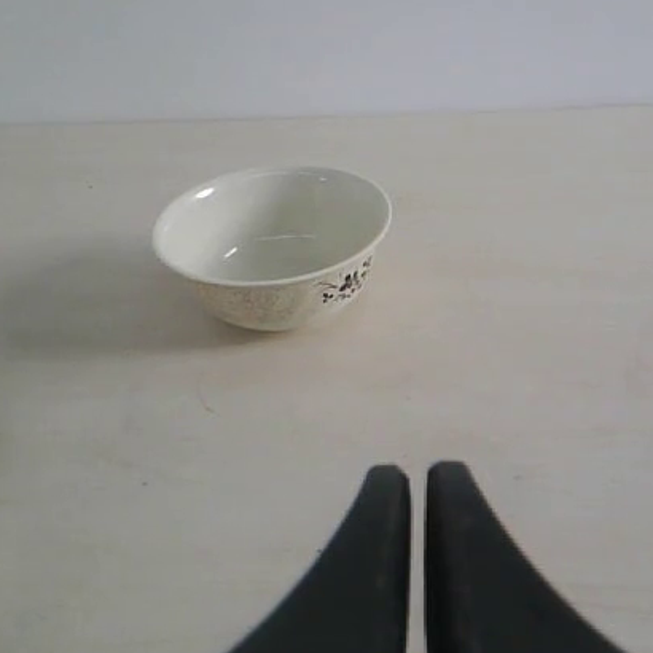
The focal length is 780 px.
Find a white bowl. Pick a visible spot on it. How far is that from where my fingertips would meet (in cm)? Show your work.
Where the fingertips would meet: pixel (417, 518), depth ≈ 12.0 cm
White bowl: pixel (273, 246), depth ≈ 47.2 cm
Forward = object depth - fingertip depth = 47.2 - 12.0 = 35.2 cm
Right of the fingertips ≈ -8.9 cm
Down from the fingertips ≈ -7.1 cm
Total distance = √(forward² + right² + down²) = √(35.2² + (-8.9)² + (-7.1)²) = 37.0 cm
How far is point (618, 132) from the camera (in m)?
0.632
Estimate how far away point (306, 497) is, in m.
0.333
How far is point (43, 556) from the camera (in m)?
0.312
